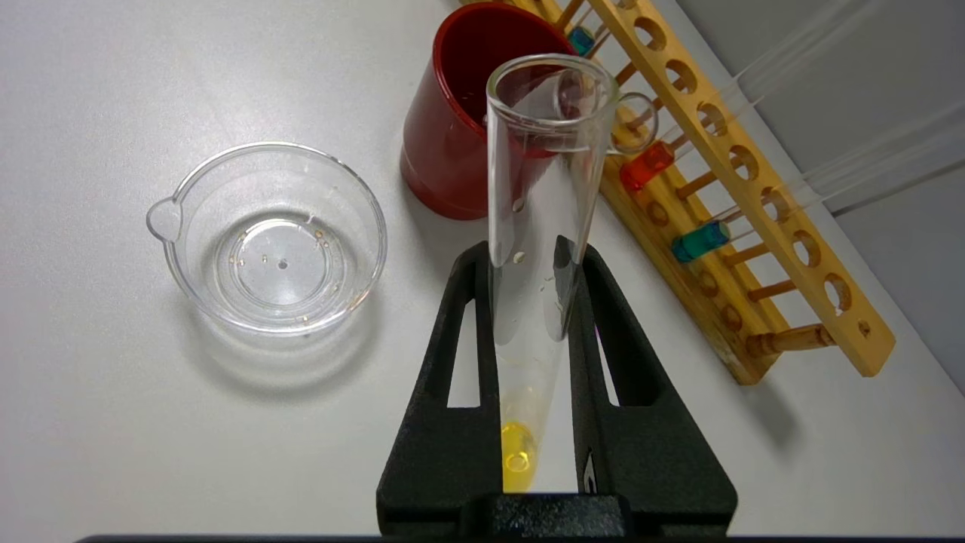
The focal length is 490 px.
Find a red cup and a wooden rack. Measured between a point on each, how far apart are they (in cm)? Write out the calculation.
Red cup: pixel (491, 32), depth ≈ 23.9 cm
Wooden rack: pixel (725, 299), depth ≈ 33.9 cm
Difference in the image plane ≈ 21.2 cm
Depth difference = 33.9 − 23.9 = 10.0 cm
Distance = √(difference in the image plane² + depth difference²) = √(21.2² + 10.0²) = 23.4 cm
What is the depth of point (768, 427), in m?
0.339
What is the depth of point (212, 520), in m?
0.201
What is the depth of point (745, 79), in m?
0.440
